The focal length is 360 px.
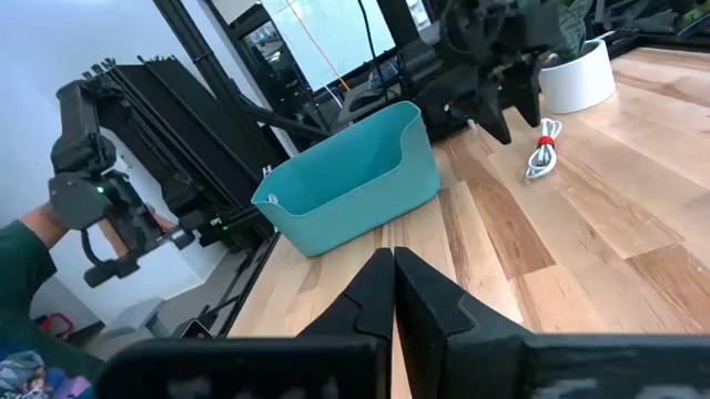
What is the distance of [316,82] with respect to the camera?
310.0 cm

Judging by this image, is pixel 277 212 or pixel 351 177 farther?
pixel 351 177

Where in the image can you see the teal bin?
(350, 182)

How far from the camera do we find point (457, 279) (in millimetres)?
355

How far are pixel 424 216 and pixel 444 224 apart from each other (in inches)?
1.75

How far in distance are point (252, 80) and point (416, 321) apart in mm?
3755

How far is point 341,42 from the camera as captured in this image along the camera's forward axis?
115.11 inches

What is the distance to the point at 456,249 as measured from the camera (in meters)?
0.40

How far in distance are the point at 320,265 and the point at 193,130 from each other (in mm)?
2659

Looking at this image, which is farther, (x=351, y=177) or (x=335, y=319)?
(x=351, y=177)

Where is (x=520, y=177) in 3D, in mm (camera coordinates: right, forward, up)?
(202, 454, 26)

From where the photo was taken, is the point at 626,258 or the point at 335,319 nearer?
the point at 335,319

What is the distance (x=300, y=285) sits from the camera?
1.631 ft

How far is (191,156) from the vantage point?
2.70m

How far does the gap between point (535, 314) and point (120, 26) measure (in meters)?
3.40

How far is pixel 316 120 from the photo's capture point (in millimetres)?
3589

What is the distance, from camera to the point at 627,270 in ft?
0.90

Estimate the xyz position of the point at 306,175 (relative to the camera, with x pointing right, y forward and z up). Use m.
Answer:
(-0.097, 0.633, 0.040)
